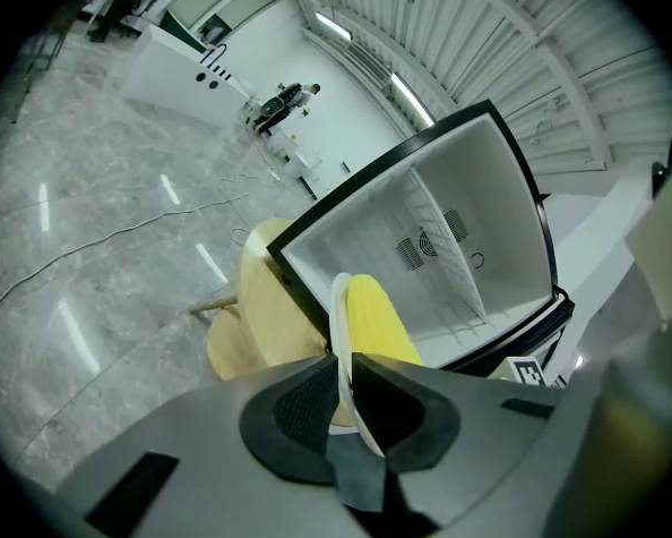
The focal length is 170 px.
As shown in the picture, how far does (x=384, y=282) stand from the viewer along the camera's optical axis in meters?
0.482

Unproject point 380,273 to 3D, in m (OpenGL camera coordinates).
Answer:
(0.128, -0.013, -0.477)

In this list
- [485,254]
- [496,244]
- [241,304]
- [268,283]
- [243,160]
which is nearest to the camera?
[241,304]

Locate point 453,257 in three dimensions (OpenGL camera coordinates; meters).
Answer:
(0.234, 0.024, -0.301)

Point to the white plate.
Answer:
(339, 306)

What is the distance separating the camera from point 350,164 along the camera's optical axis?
3.249m

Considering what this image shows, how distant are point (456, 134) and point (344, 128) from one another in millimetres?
3999

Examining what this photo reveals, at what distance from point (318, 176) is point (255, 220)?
96.59 inches

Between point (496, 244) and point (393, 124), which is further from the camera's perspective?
point (393, 124)

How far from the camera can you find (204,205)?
3.445ft

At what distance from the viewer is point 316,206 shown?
25.3 centimetres

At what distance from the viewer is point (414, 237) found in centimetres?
42.9

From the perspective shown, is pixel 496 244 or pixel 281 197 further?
pixel 281 197

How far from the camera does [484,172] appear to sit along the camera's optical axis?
0.242 m

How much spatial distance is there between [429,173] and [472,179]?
0.108 meters

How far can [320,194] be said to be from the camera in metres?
3.488

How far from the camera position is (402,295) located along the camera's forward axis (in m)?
0.481

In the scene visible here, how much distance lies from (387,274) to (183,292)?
0.946 meters
